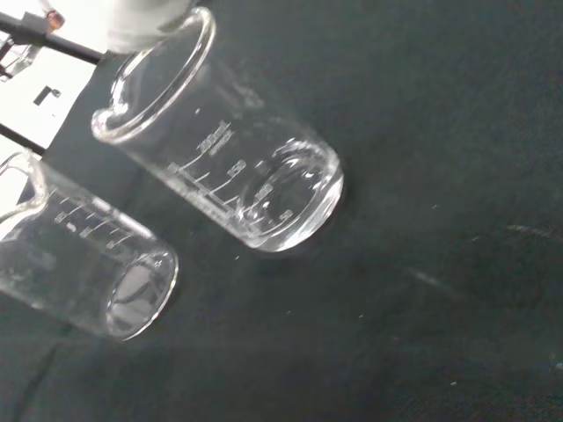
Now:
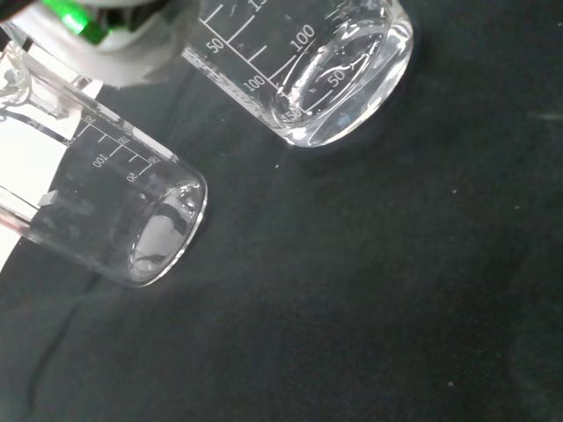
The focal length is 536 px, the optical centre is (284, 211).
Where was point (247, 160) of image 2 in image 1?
[212, 244]
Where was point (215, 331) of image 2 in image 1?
[184, 392]
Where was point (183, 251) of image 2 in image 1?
[157, 314]
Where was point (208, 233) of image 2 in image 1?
[178, 304]
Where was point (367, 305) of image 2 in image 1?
[298, 391]
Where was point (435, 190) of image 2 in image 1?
[348, 311]
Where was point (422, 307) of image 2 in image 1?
[333, 399]
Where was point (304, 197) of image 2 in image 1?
[257, 291]
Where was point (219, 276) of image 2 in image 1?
[188, 345]
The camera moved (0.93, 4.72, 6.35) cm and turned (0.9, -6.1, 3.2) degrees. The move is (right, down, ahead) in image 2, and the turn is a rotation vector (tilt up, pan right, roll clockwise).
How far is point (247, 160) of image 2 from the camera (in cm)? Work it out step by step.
In image 1: (212, 244)
Lens distortion: small
Corrected for the turn = (212, 244) rotated by (-0.9, 6.1, -3.2) degrees = (272, 255)
Parallax in y = 255 - 160 = 95 px
Pixels from centre = 255 - 211 = 44 px
Depth = (focal length · move down - pixels from centre · move ahead) / parallax = (536 · 4.72 - 44 · 6.35) / 95 = (2529.92 - 279.4) / 95 = 2250.52 / 95 = 23.7 cm
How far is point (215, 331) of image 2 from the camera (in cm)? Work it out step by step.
In image 1: (184, 392)
Lens distortion: small
Corrected for the turn = (184, 392) rotated by (-0.9, 6.1, -3.2) degrees = (252, 403)
Parallax in y = 403 - 331 = 72 px
Pixels from centre = 403 - 211 = 192 px
Depth = (focal length · move down - pixels from centre · move ahead) / parallax = (536 · 4.72 - 192 · 6.35) / 72 = (2529.92 - 1219.2) / 72 = 1310.72 / 72 = 18.2 cm
